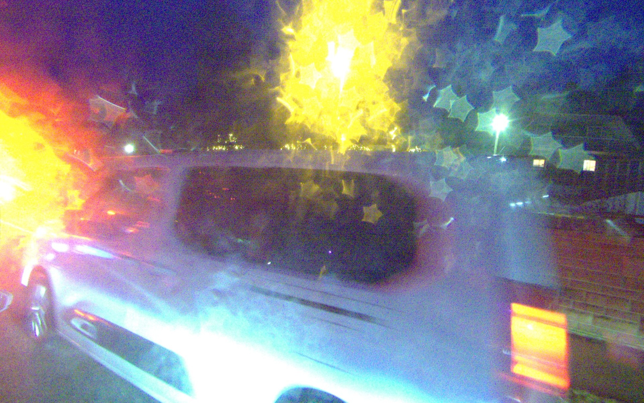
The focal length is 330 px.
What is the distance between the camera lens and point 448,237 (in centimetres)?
124

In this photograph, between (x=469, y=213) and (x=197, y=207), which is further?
(x=197, y=207)

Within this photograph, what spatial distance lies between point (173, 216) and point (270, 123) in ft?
2.81

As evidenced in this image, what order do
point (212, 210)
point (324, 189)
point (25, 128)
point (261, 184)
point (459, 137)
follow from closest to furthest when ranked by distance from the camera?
point (459, 137) → point (324, 189) → point (261, 184) → point (212, 210) → point (25, 128)

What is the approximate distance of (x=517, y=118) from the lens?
1168 mm

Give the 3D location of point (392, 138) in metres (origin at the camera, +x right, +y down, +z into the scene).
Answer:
(0.32, -0.31, 1.51)

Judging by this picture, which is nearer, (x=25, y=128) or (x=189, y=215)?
(x=189, y=215)

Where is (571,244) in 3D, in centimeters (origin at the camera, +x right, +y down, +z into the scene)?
(79, 10, 106)

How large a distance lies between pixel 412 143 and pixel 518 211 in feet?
1.66

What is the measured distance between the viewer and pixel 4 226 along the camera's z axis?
28.6 ft

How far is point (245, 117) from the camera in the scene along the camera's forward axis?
1.93 metres

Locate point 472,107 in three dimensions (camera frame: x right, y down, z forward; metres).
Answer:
(0.56, -0.37, 1.25)

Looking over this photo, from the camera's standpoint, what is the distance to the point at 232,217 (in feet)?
6.38

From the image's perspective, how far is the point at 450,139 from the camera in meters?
1.35

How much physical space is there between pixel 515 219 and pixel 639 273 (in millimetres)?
5560

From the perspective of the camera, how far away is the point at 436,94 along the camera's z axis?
142cm

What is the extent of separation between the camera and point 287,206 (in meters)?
1.62

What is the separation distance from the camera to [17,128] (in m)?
30.0

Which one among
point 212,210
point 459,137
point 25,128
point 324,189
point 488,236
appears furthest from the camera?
point 25,128

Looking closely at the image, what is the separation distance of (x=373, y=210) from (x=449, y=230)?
1.03 ft

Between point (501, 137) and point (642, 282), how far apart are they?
18.0 feet

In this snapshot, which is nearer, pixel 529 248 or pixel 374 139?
pixel 529 248

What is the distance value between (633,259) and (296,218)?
5785 millimetres
